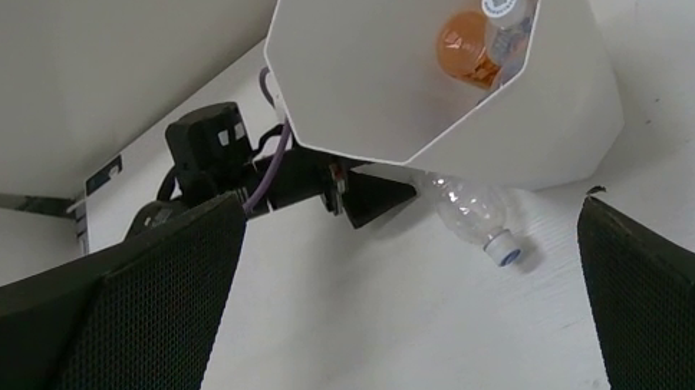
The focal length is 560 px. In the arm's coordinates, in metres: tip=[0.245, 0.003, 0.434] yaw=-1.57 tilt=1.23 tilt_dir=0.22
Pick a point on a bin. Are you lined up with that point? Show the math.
Bin: pixel (418, 23)
Where the gripper would land, going straight down: (674, 279)
Gap right in the picture ≈ -0.171 m
Gap up in the picture ≈ 0.225 m
Picture right, in the arm's axes = (cos(yaw), sin(yaw)) = (cos(-1.57), sin(-1.57)) = (0.001, -1.000)
Picture up, in the arm's axes = (-sin(yaw), cos(yaw)) = (1.000, 0.001)
Move = gap right × picture right + gap up × picture up = -0.171 × (0.001, -1.000) + 0.225 × (1.000, 0.001) = (0.225, 0.171) m
New position = tip + move = (0.245, 0.003) + (0.225, 0.171) = (0.470, 0.174) m
Distance to move = √(0.225² + 0.171²) = 0.283 m
Lined up (within 0.02 m)? 0.283 ≥ 0.02, so no
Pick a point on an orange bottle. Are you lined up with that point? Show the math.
Orange bottle: pixel (465, 49)
Where the gripper would land, going straight down: (674, 279)
Gap right in the picture ≈ -0.140 m
Gap up in the picture ≈ 0.205 m
Picture right, in the arm's axes = (cos(yaw), sin(yaw)) = (cos(-1.57), sin(-1.57)) = (0.001, -1.000)
Picture up, in the arm's axes = (-sin(yaw), cos(yaw)) = (1.000, 0.001)
Move = gap right × picture right + gap up × picture up = -0.140 × (0.001, -1.000) + 0.205 × (1.000, 0.001) = (0.205, 0.140) m
New position = tip + move = (0.245, 0.003) + (0.205, 0.140) = (0.450, 0.143) m
Distance to move = √(0.205² + 0.140²) = 0.248 m
Lined up (within 0.02 m)? 0.248 ≥ 0.02, so no
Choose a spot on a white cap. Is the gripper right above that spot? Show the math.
White cap: pixel (507, 12)
Where the gripper would land, going straight down: (674, 279)
Gap right in the picture ≈ -0.066 m
Gap up in the picture ≈ 0.187 m
Picture right, in the arm's axes = (cos(yaw), sin(yaw)) = (cos(-1.57), sin(-1.57)) = (0.001, -1.000)
Picture up, in the arm's axes = (-sin(yaw), cos(yaw)) = (1.000, 0.001)
Move = gap right × picture right + gap up × picture up = -0.066 × (0.001, -1.000) + 0.187 × (1.000, 0.001) = (0.187, 0.066) m
New position = tip + move = (0.245, 0.003) + (0.187, 0.066) = (0.432, 0.069) m
Distance to move = √(0.187² + 0.066²) = 0.198 m
Lined up (within 0.02 m)? 0.198 ≥ 0.02, so no
